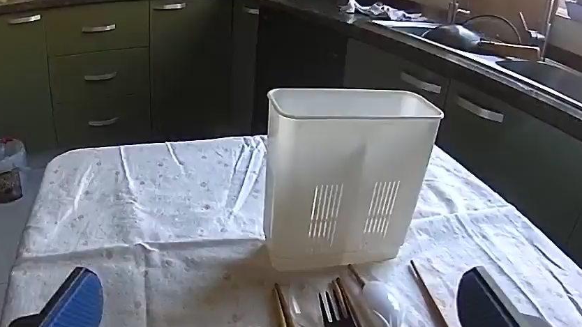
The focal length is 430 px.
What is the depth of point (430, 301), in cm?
36.1
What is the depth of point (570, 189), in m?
0.673
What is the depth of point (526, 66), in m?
1.020
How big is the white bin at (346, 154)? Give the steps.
Real span ~ 16.1 cm
Edge pixels: (350, 262), (355, 90)
Span in the image = sqrt((355 - 350)**2 + (262 - 90)**2) = 172 px
